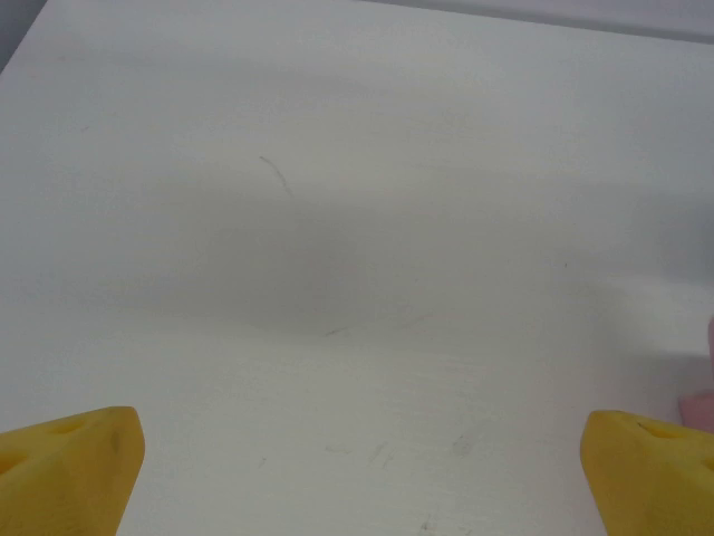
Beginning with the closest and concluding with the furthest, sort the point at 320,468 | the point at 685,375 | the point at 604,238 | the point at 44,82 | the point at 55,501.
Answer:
the point at 55,501 → the point at 320,468 → the point at 685,375 → the point at 604,238 → the point at 44,82

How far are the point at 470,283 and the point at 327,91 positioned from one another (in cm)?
19.6

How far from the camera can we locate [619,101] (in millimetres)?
368

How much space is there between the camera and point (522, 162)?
33.6cm

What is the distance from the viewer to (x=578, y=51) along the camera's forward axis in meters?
0.390

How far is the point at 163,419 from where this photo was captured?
24.8 centimetres

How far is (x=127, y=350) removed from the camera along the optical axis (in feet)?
0.863

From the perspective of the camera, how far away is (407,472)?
0.241 meters

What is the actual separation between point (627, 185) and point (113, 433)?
368mm

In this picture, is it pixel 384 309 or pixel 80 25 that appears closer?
pixel 384 309

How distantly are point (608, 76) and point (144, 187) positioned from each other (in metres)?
0.395

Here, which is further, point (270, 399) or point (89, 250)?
point (89, 250)

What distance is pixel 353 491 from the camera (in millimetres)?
236

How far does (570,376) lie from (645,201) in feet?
0.512

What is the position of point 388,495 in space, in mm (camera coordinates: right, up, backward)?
(19, -123, -236)

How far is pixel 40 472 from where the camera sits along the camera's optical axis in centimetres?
6.6

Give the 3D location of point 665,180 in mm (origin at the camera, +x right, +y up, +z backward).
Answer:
(242, 68, -336)

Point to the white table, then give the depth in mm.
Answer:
(335,223), 306 mm
